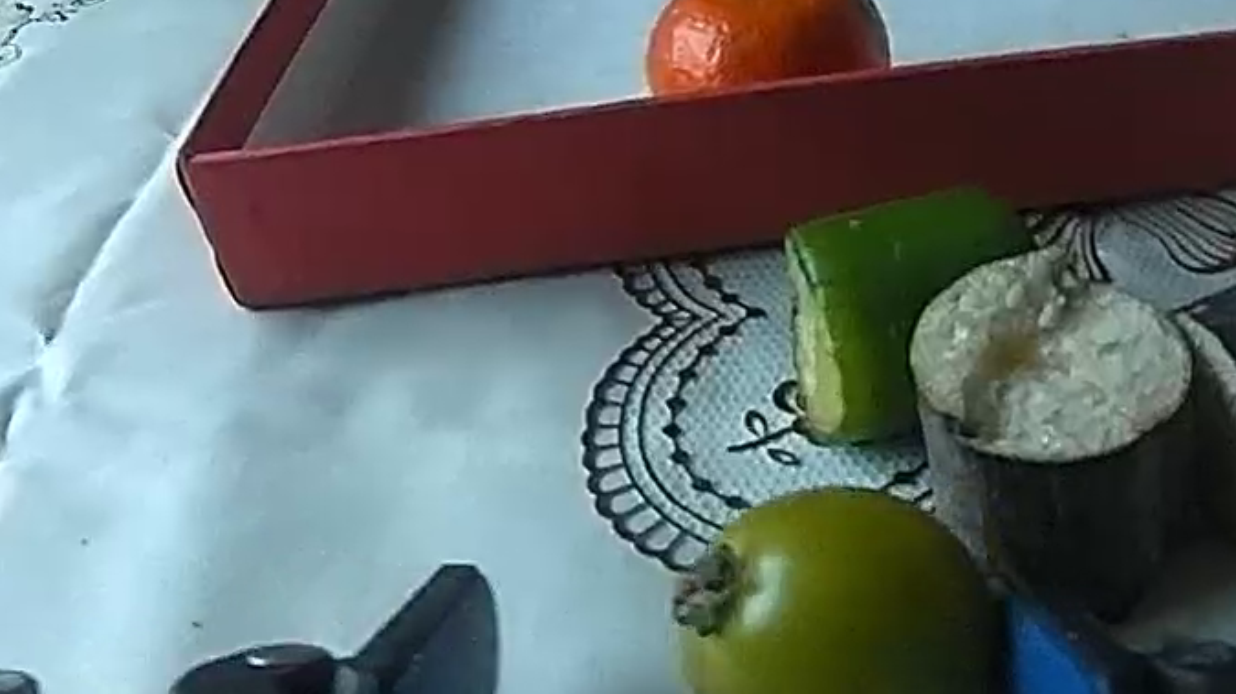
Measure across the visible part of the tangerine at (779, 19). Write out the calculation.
Physical size ≈ 4.1 cm
Endpoints: (649, 37), (874, 7)
Apparent size = √((874 - 649)² + (37 - 7)²) = 227 px
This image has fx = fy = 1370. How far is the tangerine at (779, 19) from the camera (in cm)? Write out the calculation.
Depth = focal length · physical size / apparent size = 1370 · 4.1 / 227 = 24.7 cm
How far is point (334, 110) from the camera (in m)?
0.30
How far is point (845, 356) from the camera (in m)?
0.18
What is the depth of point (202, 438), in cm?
22.2
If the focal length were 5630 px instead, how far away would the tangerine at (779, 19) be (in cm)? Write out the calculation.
Depth = focal length · physical size / apparent size = 5630 · 4.1 / 227 = 101.7 cm
